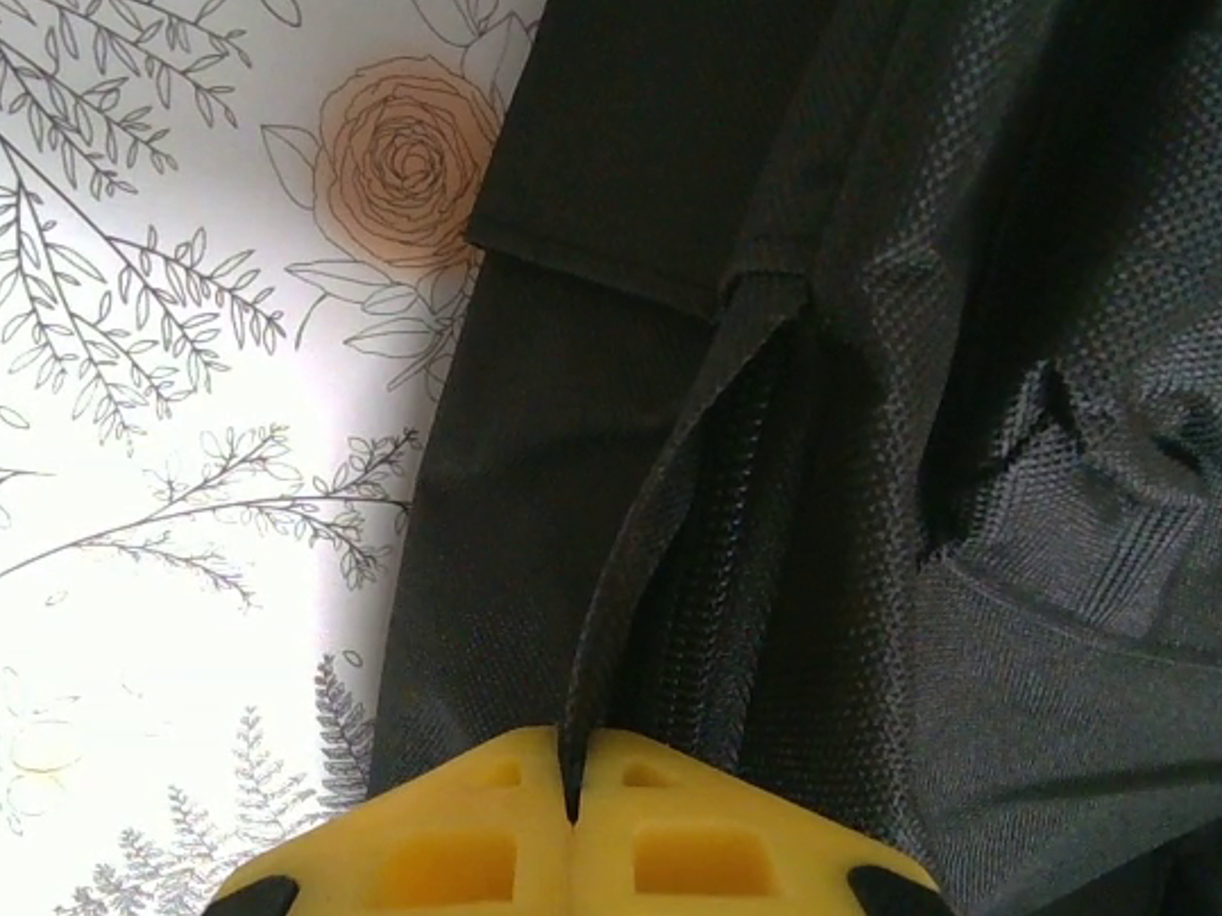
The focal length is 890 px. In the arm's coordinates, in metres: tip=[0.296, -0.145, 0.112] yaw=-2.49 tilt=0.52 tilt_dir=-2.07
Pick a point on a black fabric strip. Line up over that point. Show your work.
Black fabric strip: pixel (667, 531)
Spot straight below the gripper: (340, 519)
Offset right in the picture ≈ 0.012 m
Offset up in the picture ≈ 0.025 m
Picture right, in the arm's axes = (cos(yaw), sin(yaw)) = (cos(-2.49), sin(-2.49)) = (-0.795, -0.606)
Picture up, in the arm's axes = (-sin(yaw), cos(yaw)) = (0.606, -0.795)
Move = offset right × picture right + offset up × picture up = 0.012 × (-0.795, -0.606) + 0.025 × (0.606, -0.795) = (0.006, -0.027) m
Goal = tip + move = (0.296, -0.145) + (0.006, -0.027) = (0.302, -0.172) m
Distance to move = √(0.006² + (-0.027)²) = 0.028 m
Lined up already (within 0.02 m)? 0.028 ≥ 0.02, so no
